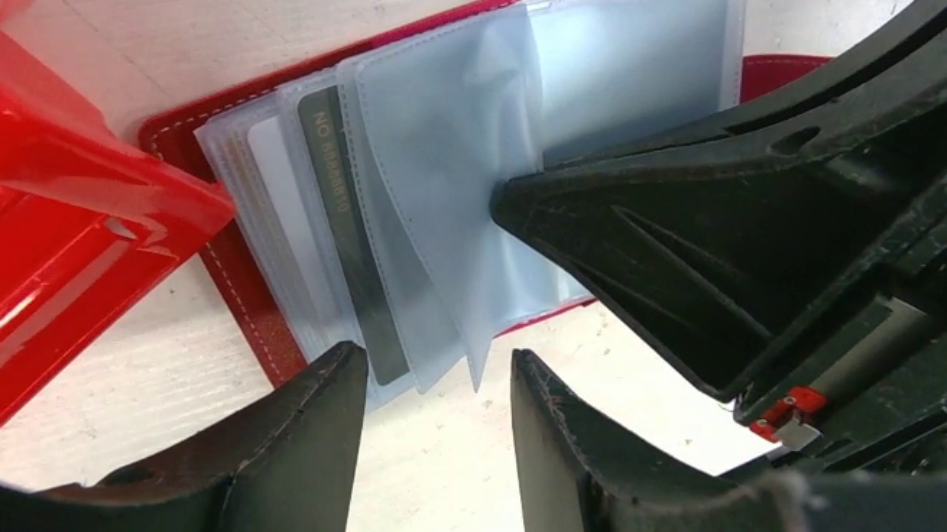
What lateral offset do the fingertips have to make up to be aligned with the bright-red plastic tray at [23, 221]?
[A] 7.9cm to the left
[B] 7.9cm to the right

[A]

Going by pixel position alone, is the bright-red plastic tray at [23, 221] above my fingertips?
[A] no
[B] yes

[B]

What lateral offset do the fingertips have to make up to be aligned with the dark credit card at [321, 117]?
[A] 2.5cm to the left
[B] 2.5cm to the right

[A]

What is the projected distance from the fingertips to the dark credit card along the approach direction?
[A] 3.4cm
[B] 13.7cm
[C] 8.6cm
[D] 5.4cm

[A]

